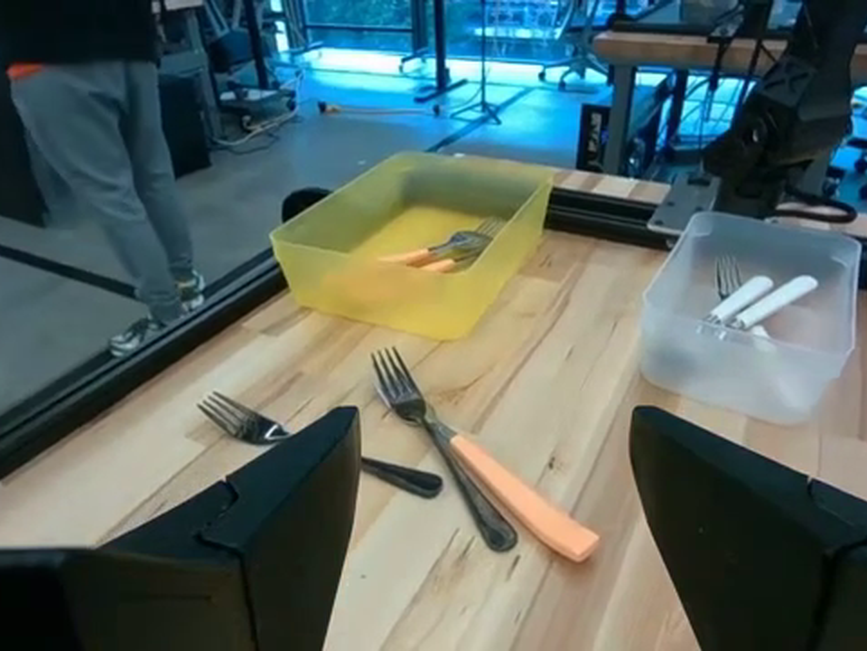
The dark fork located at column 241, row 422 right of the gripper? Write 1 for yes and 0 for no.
0
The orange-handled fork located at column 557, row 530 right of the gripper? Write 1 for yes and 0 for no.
1
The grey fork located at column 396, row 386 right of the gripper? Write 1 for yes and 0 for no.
0
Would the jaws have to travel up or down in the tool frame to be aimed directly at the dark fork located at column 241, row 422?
In the gripper frame, the vertical direction toward the dark fork located at column 241, row 422 is down.
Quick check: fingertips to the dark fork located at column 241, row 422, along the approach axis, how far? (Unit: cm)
About 25.7 cm.
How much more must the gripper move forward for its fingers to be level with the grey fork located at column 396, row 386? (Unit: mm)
Around 284 mm to go.
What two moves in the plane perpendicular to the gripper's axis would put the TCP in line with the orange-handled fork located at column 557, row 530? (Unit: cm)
Move the gripper 5.0 cm right and 14.9 cm down.
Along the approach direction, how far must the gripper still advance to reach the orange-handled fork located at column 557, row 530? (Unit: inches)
That'd be 6.2 in.
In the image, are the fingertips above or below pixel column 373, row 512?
In the image, the fingertips are above pixel column 373, row 512.
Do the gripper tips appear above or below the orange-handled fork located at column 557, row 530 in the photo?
In the photo, the gripper tips are above the orange-handled fork located at column 557, row 530.
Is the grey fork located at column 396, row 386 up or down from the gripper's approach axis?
To aim directly at the grey fork located at column 396, row 386, the end effector must shift, in its own frame, down.
